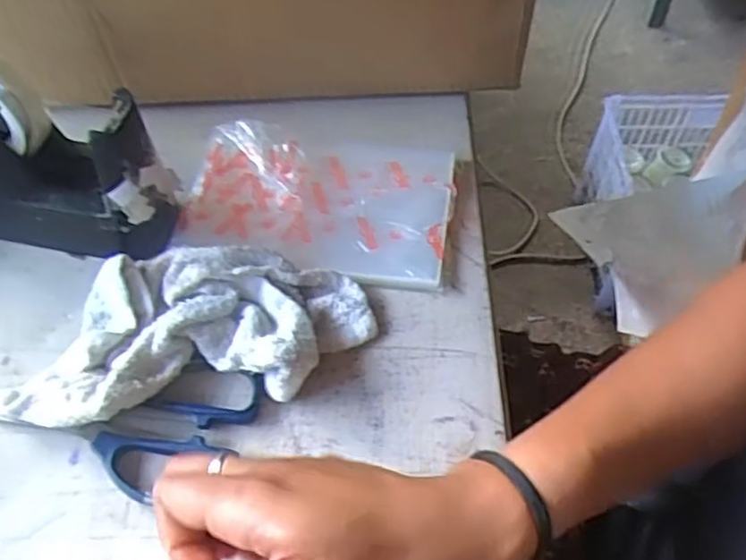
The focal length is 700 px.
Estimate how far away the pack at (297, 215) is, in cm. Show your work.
Edge pixels: (192, 184), (448, 226)
Actual span ≈ 17.3 cm
Span in the image = √((448 - 192)² + (226 - 184)²) = 259 px
Distance from the camera = focal length × actual span / span in the image = 700 × 17.3 / 259 = 46.8 cm
